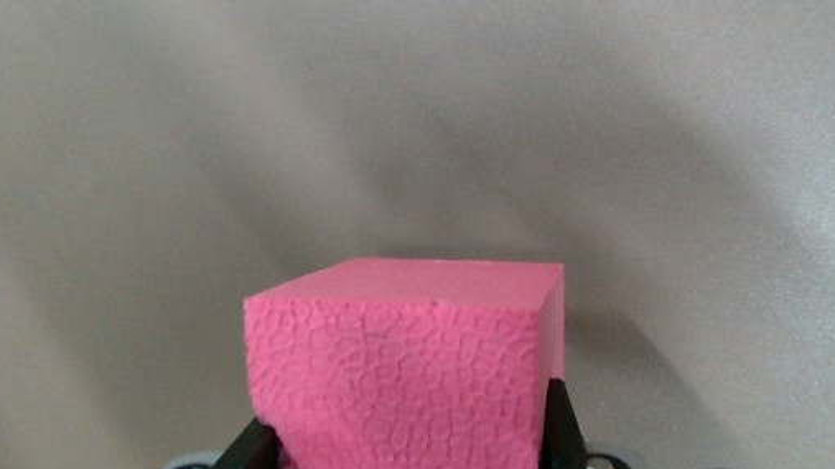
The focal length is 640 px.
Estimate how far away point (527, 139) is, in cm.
20.8
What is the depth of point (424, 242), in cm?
22.1
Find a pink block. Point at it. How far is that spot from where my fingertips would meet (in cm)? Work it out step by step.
Where the fingertips would meet: pixel (421, 405), depth ≈ 16.4 cm
Pink block: pixel (399, 372), depth ≈ 12.4 cm
Forward = object depth − fingertip depth = 12.4 − 16.4 = -4.0 cm
Right of the fingertips ≈ -0.2 cm
Down from the fingertips ≈ -2.1 cm
Distance = √(forward² + right² + down²) = √((-4.0)² + (-0.2)² + (-2.1)²) = 4.5 cm
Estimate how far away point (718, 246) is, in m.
0.189
